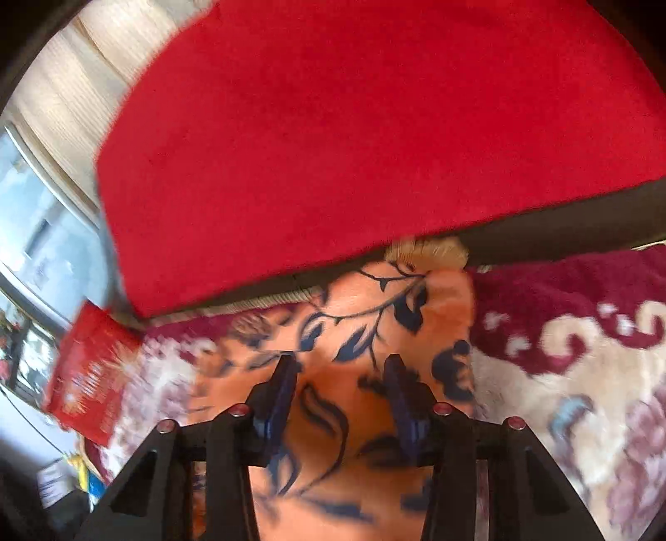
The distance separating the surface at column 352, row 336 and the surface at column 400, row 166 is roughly 0.168 meters.
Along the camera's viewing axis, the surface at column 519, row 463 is 0.047 meters out.
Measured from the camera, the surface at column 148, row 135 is 0.319 meters away.
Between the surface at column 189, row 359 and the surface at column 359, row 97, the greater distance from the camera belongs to the surface at column 189, row 359.
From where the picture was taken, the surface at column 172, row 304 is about 0.459 meters away.
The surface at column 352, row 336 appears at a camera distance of 0.161 meters.
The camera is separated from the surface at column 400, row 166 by 0.220 meters.
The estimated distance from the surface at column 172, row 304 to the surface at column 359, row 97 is 0.503 meters.
